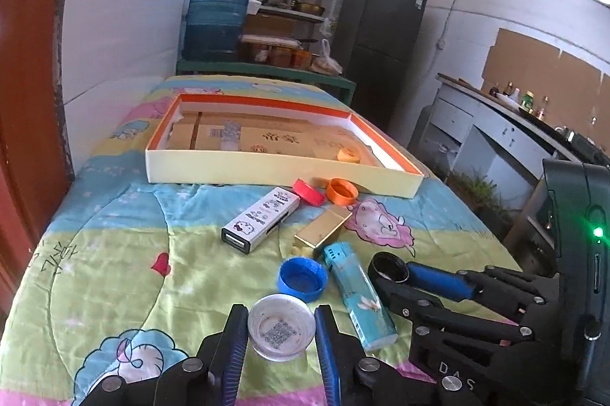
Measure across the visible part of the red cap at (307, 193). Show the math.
Actual span: about 3.1 cm
Edge pixels: (293, 184), (322, 203)
Apparent span = sqrt((322 - 293)^2 + (203 - 184)^2) = 35 px
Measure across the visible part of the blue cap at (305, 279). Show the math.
Actual span: about 3.1 cm
Edge pixels: (279, 269), (325, 287)
Apparent span = sqrt((325 - 279)^2 + (287 - 269)^2) = 49 px
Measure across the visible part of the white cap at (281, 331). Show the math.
Actual span: about 3.2 cm
Edge pixels: (281, 293), (281, 362)
Apparent span = 362 - 293 = 69 px
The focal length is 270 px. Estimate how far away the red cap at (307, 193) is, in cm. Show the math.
Depth = focal length * actual span / apparent span = 270 * 3.1 / 35 = 23.9 cm
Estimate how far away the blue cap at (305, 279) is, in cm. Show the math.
Depth = focal length * actual span / apparent span = 270 * 3.1 / 49 = 17.1 cm
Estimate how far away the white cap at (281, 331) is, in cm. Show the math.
Depth = focal length * actual span / apparent span = 270 * 3.2 / 69 = 12.5 cm
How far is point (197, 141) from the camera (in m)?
0.298
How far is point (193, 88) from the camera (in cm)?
54.8
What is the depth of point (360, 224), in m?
0.244
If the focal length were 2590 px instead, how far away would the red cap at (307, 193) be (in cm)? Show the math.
Depth = focal length * actual span / apparent span = 2590 * 3.1 / 35 = 229.4 cm
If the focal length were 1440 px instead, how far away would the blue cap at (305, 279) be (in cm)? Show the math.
Depth = focal length * actual span / apparent span = 1440 * 3.1 / 49 = 91.1 cm
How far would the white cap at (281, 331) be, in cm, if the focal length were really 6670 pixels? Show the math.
Depth = focal length * actual span / apparent span = 6670 * 3.2 / 69 = 309.3 cm
